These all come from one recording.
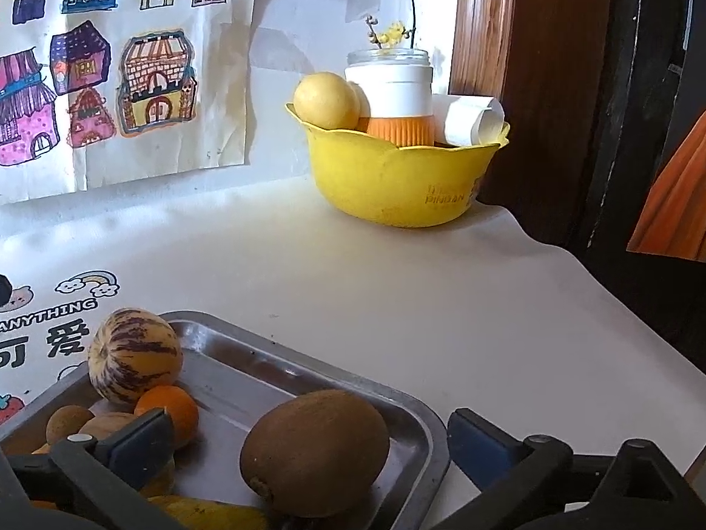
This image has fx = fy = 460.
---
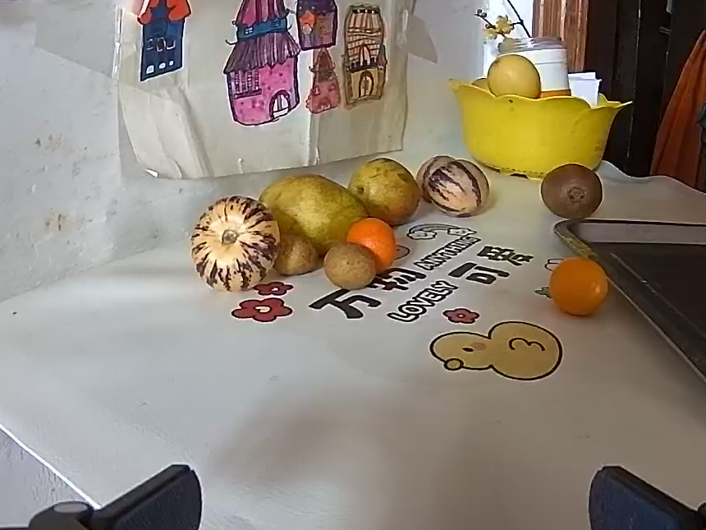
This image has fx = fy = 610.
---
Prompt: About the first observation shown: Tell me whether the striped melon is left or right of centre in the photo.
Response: left

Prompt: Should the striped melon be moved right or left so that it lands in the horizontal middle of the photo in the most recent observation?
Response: right

